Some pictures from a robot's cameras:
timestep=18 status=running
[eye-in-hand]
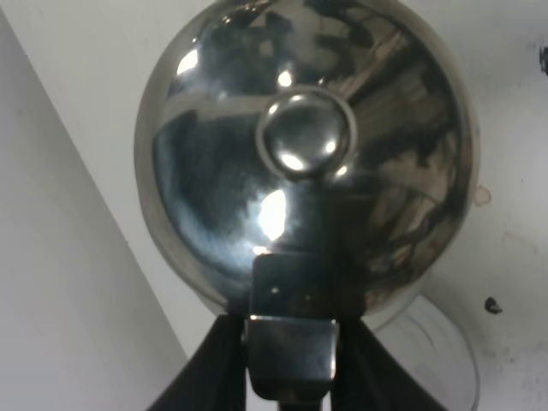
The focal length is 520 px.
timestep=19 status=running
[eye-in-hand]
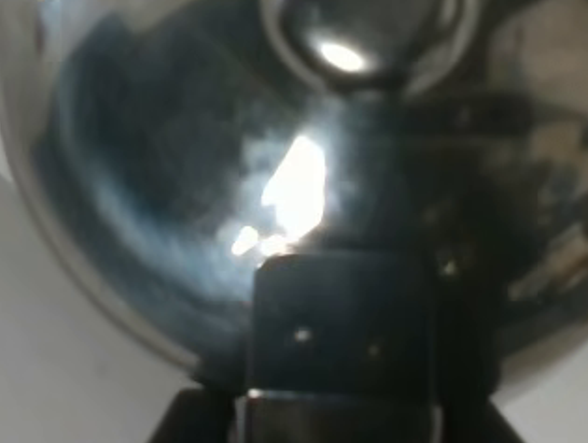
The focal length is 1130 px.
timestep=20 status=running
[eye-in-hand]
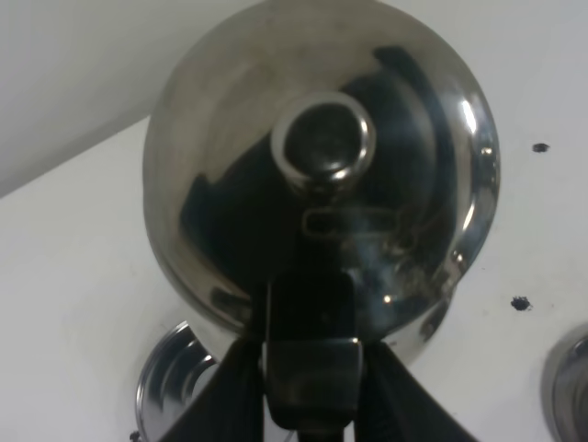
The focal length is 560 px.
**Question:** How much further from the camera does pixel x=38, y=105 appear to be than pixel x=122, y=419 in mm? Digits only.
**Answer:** 115

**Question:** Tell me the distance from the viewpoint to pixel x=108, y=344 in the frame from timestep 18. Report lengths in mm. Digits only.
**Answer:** 465

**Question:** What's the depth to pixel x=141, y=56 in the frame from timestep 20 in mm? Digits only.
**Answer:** 477

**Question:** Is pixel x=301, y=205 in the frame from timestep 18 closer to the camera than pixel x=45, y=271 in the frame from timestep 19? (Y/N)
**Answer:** Y

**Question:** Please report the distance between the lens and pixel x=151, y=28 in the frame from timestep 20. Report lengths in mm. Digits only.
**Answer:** 462

